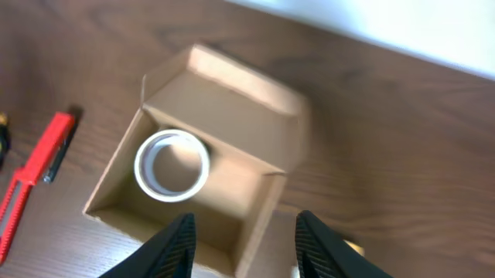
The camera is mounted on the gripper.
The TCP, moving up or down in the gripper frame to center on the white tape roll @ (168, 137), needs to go 0.068 metres down.
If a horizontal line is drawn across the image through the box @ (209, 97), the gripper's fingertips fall below it.
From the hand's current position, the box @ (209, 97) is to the left.
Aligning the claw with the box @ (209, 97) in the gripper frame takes 0.055 metres left and 0.028 metres down.
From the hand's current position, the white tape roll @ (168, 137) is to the left.
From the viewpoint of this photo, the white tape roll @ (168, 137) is 0.335 metres away.
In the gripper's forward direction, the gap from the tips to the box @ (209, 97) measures 0.287 metres.
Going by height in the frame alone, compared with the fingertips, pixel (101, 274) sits lower.
